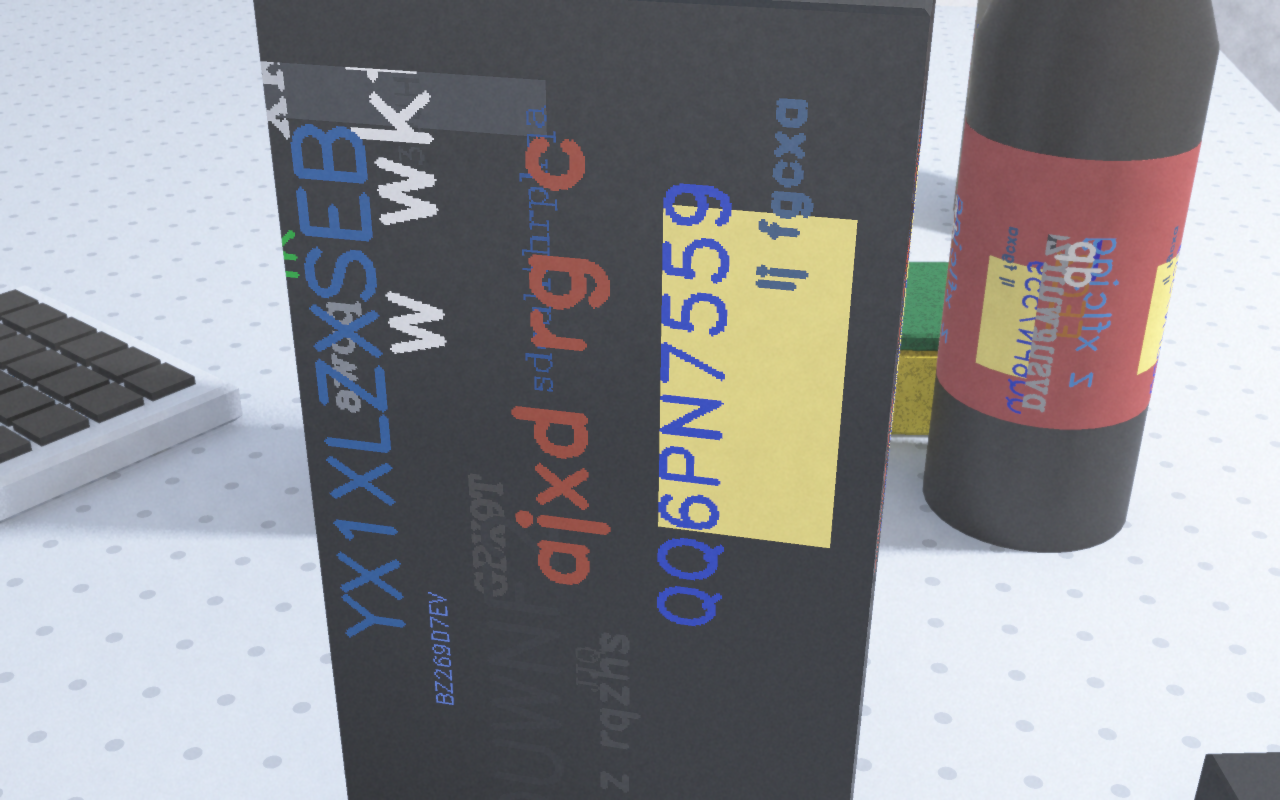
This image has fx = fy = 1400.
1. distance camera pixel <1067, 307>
about 361 millimetres
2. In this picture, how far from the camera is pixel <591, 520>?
about 216 millimetres
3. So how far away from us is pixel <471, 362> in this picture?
about 207 millimetres
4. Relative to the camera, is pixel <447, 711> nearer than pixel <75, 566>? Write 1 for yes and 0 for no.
1
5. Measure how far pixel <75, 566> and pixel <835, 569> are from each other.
about 257 millimetres
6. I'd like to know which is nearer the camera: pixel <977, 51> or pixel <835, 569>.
pixel <835, 569>
